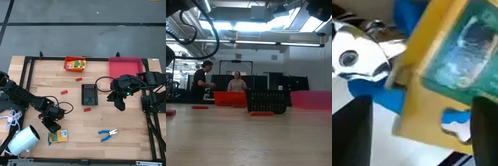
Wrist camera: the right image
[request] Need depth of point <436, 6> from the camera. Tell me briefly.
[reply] Close to 12.9 cm.
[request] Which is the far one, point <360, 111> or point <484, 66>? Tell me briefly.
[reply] Looks like point <484, 66>.
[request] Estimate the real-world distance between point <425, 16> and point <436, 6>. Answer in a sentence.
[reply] I'd say 0.6 cm.
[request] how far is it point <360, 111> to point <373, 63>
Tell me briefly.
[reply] roughly 4.2 cm
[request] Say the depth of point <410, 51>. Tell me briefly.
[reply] 13.4 cm, roughly.
